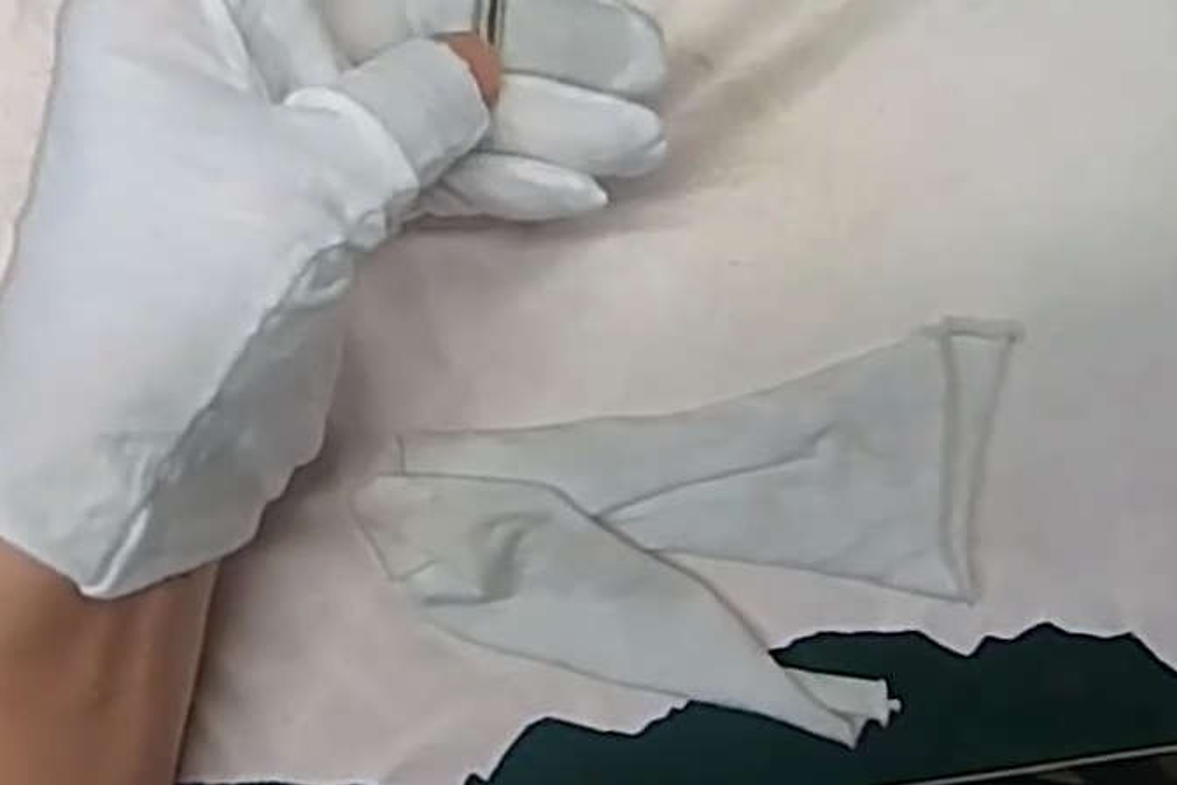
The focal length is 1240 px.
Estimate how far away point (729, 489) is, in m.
0.269
